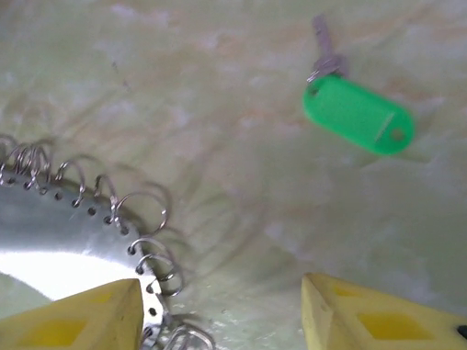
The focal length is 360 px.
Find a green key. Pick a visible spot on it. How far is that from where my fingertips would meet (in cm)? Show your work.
Where the fingertips would meet: at (221, 293), depth ~ 9.3 cm
Green key: at (344, 107), depth ~ 15.5 cm
Ahead = object depth - fingertip depth = 15.5 - 9.3 = 6.2 cm
Right of the fingertips ~ 5.4 cm
Down from the fingertips ~ -5.6 cm
Total distance = sqrt(ahead**2 + right**2 + down**2) = sqrt(6.2**2 + 5.4**2 + (-5.6)**2) = 9.9 cm
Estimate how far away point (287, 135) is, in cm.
16.2
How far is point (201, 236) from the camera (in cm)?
16.5
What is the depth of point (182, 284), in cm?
16.3
